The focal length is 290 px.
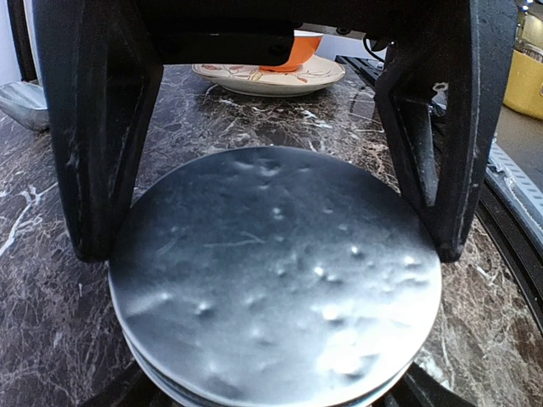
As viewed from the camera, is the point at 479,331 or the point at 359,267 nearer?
the point at 359,267

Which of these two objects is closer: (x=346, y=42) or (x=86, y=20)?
(x=86, y=20)

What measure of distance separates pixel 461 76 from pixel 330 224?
0.165 ft

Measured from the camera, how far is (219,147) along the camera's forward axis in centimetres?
22.9

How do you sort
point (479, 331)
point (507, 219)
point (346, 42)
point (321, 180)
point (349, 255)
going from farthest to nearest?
point (346, 42) > point (507, 219) > point (479, 331) > point (321, 180) > point (349, 255)

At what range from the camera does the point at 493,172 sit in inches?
8.76

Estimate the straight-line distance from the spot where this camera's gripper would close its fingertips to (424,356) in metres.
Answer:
0.052

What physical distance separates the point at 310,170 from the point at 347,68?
45.1cm

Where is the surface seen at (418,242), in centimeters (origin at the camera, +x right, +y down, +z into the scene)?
(4.0, 1.0, 6.8)

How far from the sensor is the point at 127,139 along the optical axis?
0.079m

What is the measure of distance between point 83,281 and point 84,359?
0.044m

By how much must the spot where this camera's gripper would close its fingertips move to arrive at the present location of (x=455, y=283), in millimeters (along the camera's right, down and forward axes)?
(104, -10, 42)

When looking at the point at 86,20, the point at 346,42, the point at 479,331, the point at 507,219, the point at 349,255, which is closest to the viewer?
the point at 86,20

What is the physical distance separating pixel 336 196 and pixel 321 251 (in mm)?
21

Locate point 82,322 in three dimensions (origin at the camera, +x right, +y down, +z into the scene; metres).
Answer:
(-0.085, 0.055, 0.110)

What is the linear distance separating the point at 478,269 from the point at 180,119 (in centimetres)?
27.5

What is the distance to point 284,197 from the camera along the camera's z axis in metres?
0.079

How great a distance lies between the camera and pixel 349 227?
0.234 ft

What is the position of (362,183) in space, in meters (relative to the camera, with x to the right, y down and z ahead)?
(0.030, -0.006, 0.085)

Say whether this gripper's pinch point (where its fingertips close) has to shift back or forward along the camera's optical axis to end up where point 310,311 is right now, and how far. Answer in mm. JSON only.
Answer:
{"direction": "back", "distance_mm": 39}

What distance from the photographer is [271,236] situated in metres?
0.068

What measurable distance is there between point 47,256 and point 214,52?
0.144 metres

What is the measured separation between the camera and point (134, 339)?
0.152ft

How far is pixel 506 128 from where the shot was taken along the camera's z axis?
1.108 ft

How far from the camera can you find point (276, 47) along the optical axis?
3.78 inches

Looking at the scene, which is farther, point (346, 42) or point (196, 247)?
point (346, 42)

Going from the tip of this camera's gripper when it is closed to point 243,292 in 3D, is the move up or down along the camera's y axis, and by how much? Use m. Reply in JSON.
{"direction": "up", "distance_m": 0.037}
